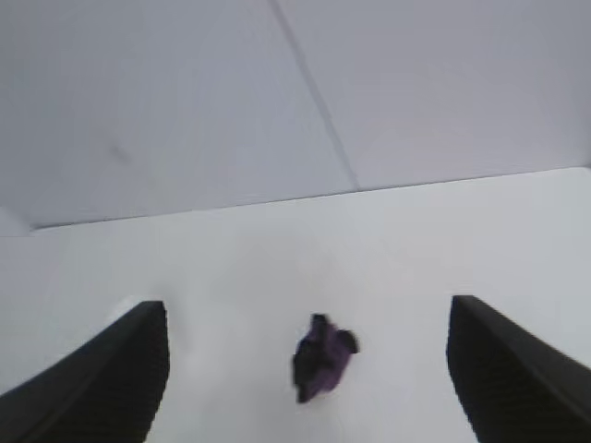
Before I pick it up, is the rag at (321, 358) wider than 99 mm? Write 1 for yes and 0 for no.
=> 0
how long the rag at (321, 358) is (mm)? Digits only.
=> 106
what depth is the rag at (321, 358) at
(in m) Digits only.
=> 0.603
